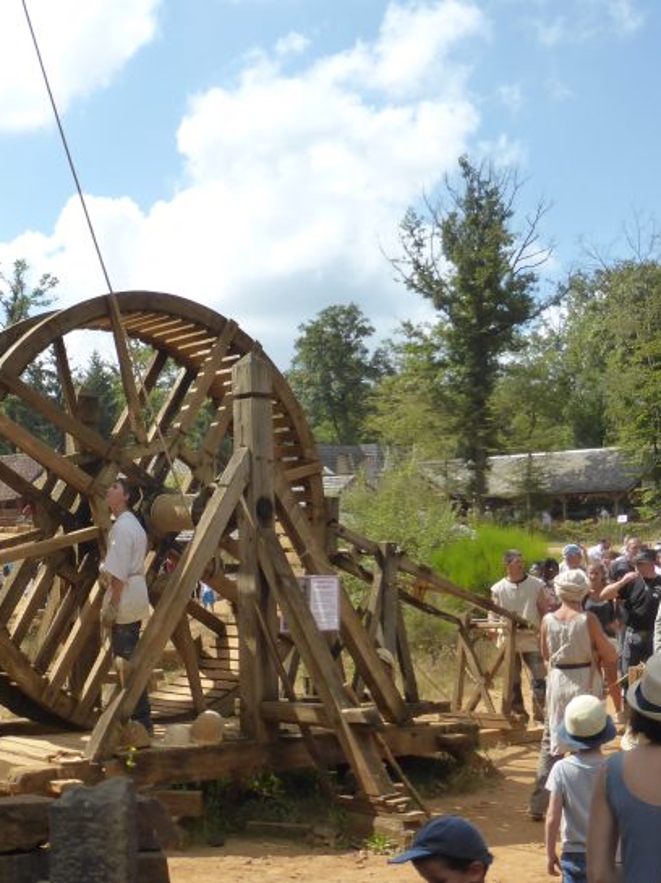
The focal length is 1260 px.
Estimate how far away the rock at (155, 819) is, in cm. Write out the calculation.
Endpoints: (150, 796), (150, 851)
Actual span ≈ 24.6 cm
Span in pixels = 851 − 796 = 55 px
Distance from the camera = focal length × actual span ÷ span in pixels = 1260 × 24.6 ÷ 55 = 563.6 cm
